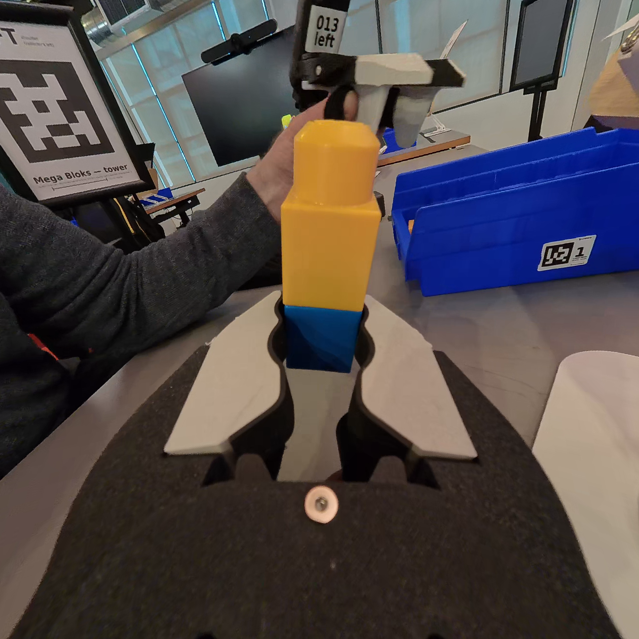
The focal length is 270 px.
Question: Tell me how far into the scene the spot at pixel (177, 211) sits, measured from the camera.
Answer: 266 cm.

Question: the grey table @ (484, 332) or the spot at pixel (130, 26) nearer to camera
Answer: The grey table @ (484, 332) is closer to the camera.

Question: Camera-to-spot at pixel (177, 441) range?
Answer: Depth: 6 cm.

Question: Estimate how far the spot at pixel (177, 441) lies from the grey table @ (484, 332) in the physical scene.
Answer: Somewhere around 26 cm.

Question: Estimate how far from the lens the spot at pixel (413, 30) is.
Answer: Maybe 355 cm.

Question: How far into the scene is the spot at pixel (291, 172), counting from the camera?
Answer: Its depth is about 29 cm.

